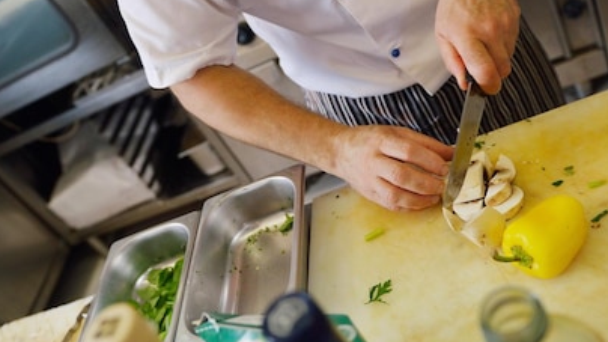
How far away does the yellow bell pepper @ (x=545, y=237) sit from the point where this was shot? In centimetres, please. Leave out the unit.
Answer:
92.3
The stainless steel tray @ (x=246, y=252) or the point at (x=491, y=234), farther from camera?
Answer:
stainless steel tray @ (x=246, y=252)
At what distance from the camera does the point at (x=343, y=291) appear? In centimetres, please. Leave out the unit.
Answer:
106.5
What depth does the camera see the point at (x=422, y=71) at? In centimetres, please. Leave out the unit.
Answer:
125.2
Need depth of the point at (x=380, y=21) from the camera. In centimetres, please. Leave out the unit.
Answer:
120.7
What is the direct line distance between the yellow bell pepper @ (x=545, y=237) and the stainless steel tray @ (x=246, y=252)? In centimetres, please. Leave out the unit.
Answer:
48.6
